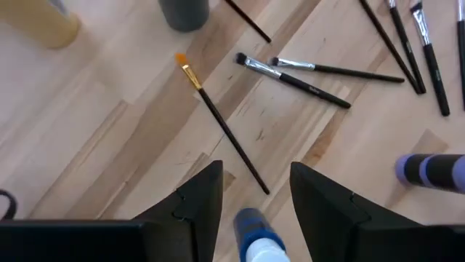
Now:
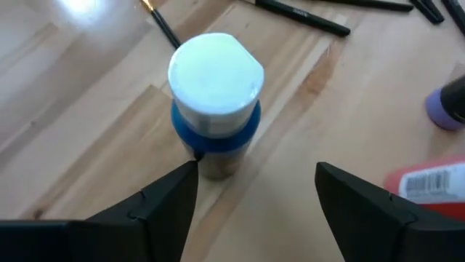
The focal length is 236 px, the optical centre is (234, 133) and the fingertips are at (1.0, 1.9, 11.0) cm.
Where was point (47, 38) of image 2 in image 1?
[122, 114]
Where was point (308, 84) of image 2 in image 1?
[314, 149]
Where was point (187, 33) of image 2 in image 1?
[226, 106]
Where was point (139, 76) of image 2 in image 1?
[194, 146]
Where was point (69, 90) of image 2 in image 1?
[145, 156]
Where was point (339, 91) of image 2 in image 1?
[336, 155]
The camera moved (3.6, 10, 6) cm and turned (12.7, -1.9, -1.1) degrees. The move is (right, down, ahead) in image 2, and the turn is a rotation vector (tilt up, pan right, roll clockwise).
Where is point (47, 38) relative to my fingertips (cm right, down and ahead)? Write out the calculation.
Same point in image 1: (122, 114)
Lens distortion: small
Corrected for the turn = (122, 114) rotated by (-12.7, 1.9, 1.1) degrees = (131, 164)
Disparity in y = 164 − 38 = 126 px
Pixels from centre = 164 − 133 = 31 px
Depth = (focal length × move down − pixels from centre × move ahead) / disparity = (236 × 10 − 31 × 6) / 126 = (2360 − 186) / 126 = 2174 / 126 = 17.3 cm
Right of the camera ≈ -13.9 cm
Down from the camera ≈ -7.0 cm
From the fingertips = (right, down, depth) − fingertips = (-13.9, -7.0, 17.3) − (1.0, 1.9, 11.0) = (-14.9, -8.9, 6.3) cm
Would the fingertips close on that exact spot? no
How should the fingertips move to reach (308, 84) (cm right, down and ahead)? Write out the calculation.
Same point in image 1: (314, 149)
Lens distortion: small
Corrected for the turn = (314, 149) rotated by (-12.7, 1.9, 1.1) degrees = (326, 206)
Disparity in y = 206 − 84 = 122 px
Pixels from centre = 206 − 133 = 73 px
Depth = (focal length × move down − pixels from centre × move ahead) / disparity = (236 × 10 − 73 × 6) / 122 = (2360 − 438) / 122 = 1922 / 122 = 15.8 cm
Right of the camera = (x − centre x) × depth / focal length = (308 − 234) × 15.8 / 236 = 5.0 cm
Down from the camera = (y − centre y) × depth / focal length = (84 − 133) × 15.8 / 236 = -3.3 cm
From the fingertips = (right, down, depth) − fingertips = (5.0, -3.3, 15.8) − (1.0, 1.9, 11.0) = (4.0, -5.2, 4.8) cm
Would the fingertips close on that exact spot? no
